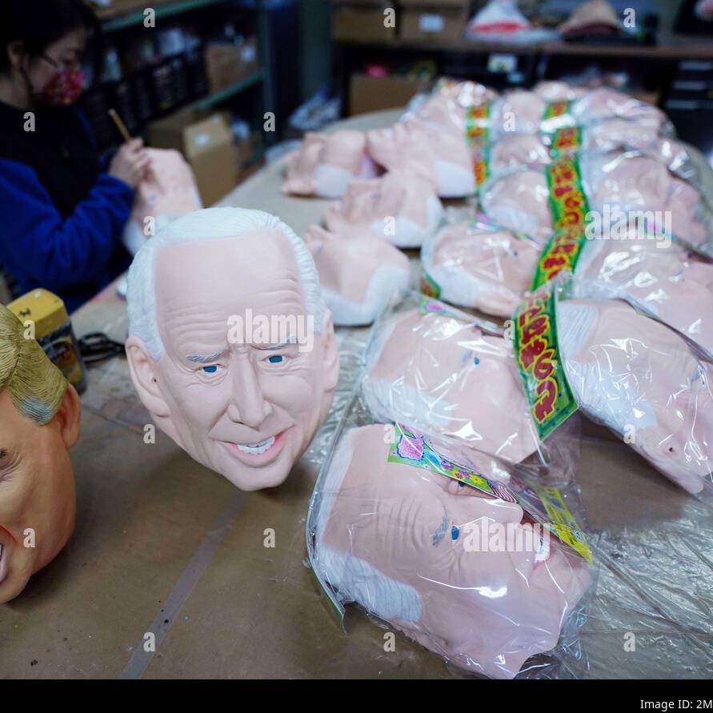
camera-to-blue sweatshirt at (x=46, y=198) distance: 1013 mm
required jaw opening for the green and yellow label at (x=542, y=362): 53 mm
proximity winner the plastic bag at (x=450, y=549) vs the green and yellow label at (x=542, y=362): The plastic bag
